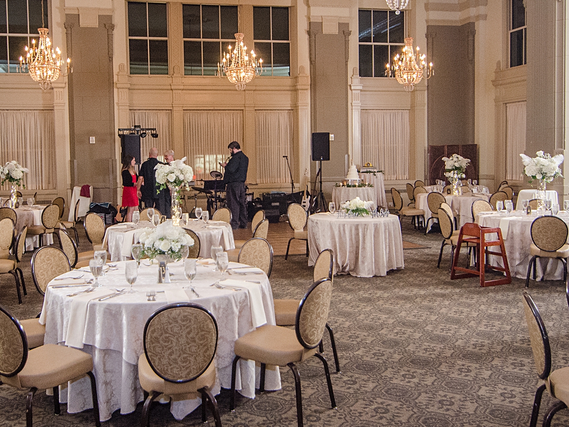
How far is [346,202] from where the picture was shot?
8485 mm

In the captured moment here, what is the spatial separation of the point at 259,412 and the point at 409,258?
5983 mm

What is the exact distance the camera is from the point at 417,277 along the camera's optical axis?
8122mm

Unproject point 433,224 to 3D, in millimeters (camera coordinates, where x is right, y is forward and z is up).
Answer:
(3140, 12627, -207)

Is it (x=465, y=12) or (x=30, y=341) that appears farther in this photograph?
(x=465, y=12)

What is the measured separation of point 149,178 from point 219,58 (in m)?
5.97

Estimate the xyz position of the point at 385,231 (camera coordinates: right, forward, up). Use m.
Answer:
(1.40, 8.27, -0.24)

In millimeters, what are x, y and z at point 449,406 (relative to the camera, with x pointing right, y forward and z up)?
(1090, 4055, -1282)

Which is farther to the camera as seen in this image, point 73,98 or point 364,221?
point 73,98

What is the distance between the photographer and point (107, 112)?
543 inches

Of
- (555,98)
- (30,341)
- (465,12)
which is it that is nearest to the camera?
(30,341)

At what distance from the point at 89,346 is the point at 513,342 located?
3.70m

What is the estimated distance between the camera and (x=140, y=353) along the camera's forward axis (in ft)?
11.7

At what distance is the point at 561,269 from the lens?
7939 millimetres

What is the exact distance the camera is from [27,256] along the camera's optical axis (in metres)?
9.67

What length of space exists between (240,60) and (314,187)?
426 centimetres

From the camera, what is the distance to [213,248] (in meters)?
7.06

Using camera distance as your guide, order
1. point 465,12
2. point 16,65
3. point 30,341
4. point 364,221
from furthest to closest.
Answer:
point 465,12
point 16,65
point 364,221
point 30,341

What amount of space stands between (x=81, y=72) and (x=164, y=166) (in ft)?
27.9

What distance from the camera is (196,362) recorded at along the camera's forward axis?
3159 mm

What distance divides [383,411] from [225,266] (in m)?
1.43

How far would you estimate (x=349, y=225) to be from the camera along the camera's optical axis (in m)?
8.12

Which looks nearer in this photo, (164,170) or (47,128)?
(164,170)
